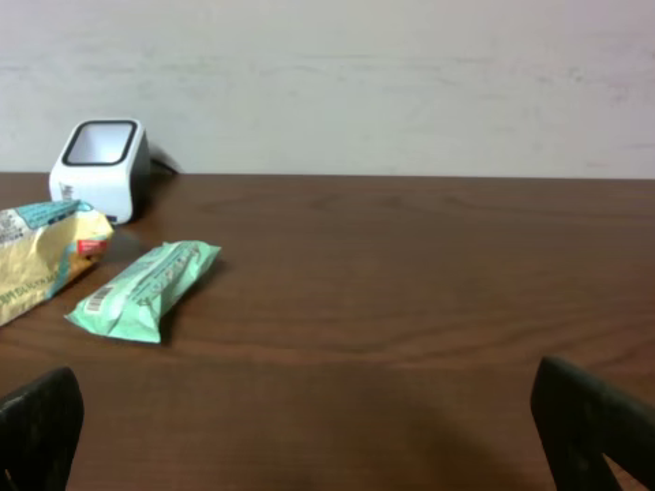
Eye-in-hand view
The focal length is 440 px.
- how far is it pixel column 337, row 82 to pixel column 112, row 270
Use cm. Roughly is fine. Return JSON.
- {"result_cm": 34}
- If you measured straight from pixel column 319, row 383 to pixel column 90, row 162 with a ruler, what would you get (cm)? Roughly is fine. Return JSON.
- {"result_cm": 35}
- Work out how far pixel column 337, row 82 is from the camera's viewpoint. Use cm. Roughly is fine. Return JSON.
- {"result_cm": 54}
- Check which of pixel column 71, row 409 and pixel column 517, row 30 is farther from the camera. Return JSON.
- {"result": "pixel column 517, row 30"}
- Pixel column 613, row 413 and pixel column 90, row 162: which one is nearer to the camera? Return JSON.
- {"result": "pixel column 613, row 413"}
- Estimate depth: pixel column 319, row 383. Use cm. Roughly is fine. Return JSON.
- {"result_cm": 30}
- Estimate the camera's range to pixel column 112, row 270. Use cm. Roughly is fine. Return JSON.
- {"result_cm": 41}
